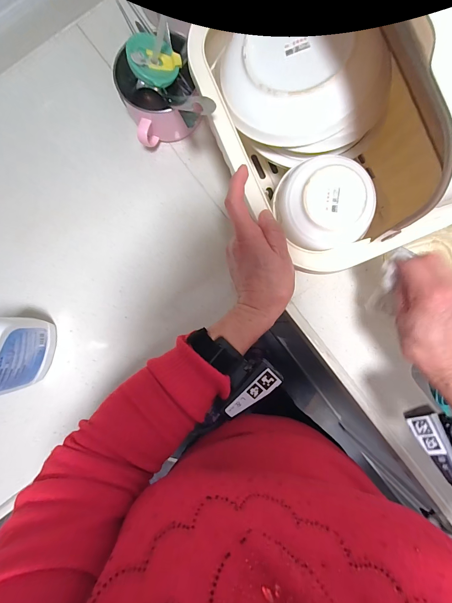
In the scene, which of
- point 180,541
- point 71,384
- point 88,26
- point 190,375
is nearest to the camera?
point 180,541

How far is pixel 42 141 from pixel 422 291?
1.935 feet

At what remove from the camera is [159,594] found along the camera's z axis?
141 millimetres

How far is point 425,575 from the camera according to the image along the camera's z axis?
6.26 inches

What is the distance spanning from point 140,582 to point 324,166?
0.34 m

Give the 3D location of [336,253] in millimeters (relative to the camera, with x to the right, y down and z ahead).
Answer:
(117, -51, 303)

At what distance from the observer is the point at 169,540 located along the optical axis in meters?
0.17

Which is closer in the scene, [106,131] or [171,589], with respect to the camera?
[171,589]

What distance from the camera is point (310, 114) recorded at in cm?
30.2

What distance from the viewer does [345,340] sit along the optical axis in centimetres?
43.6

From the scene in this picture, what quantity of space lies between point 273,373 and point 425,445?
175mm

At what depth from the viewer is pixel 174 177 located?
1.521 ft

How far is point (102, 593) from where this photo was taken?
14.4 cm

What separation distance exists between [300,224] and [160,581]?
29.8 centimetres

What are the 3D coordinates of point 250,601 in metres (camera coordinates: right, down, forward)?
(0.012, 0.150, 0.143)

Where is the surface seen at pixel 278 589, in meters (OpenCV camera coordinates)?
(0.027, 0.146, 0.145)

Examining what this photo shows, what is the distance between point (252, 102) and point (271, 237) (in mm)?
152

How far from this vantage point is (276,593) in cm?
14.5

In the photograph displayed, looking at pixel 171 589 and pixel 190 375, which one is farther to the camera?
pixel 190 375

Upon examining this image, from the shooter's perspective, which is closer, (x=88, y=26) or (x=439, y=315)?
(x=439, y=315)

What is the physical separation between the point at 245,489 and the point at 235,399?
0.297 ft

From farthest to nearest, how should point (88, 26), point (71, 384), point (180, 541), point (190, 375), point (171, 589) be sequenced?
point (88, 26) → point (71, 384) → point (190, 375) → point (180, 541) → point (171, 589)

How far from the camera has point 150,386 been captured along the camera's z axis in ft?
0.84
